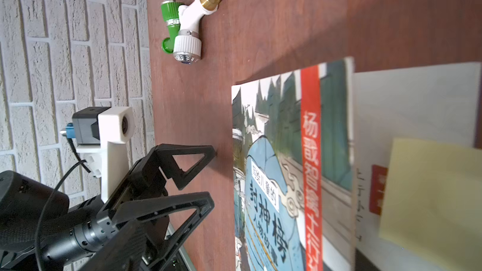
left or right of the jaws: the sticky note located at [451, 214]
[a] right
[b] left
a
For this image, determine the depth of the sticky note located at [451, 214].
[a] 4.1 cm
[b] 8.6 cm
b
